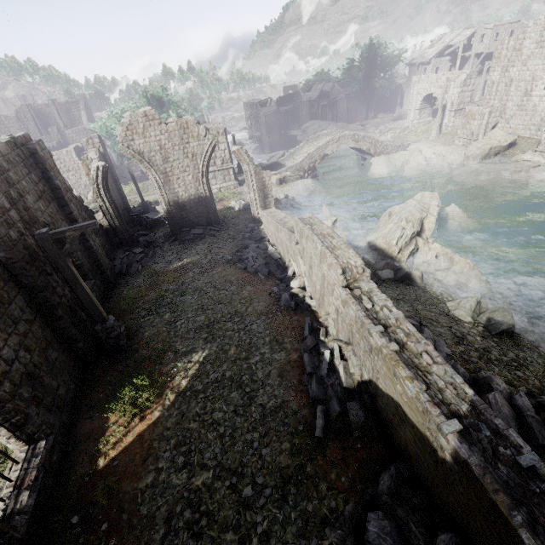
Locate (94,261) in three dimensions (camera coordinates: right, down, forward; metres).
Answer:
(-8.81, -0.57, 13.46)

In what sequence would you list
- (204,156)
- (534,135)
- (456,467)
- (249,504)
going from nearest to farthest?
(456,467) → (249,504) → (204,156) → (534,135)

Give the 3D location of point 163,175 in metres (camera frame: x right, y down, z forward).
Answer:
(-6.72, -5.98, 16.86)

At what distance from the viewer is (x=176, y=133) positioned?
16.0 metres

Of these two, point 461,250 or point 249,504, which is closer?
point 249,504

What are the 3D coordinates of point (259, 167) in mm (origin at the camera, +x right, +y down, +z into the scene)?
(-910, -7248, 18781)

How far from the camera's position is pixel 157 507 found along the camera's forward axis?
5.73 metres

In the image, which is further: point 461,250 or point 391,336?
point 461,250

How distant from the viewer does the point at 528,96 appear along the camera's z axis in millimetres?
26781

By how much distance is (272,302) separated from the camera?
11000 millimetres

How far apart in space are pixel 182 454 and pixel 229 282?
7462 mm

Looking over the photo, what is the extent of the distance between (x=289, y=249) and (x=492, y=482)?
9.99 metres

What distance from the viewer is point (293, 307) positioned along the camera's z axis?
403 inches

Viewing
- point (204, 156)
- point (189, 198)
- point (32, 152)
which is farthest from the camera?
point (189, 198)

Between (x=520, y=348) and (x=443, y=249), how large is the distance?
7.04 m

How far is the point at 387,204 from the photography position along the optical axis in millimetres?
26031

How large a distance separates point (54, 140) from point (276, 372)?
58.3 m

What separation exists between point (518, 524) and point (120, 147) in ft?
63.3

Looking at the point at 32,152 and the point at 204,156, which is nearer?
the point at 32,152

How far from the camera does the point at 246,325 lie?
9.95m

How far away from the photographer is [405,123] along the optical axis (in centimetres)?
4062

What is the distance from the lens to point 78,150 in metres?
34.7

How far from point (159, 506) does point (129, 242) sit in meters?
15.8
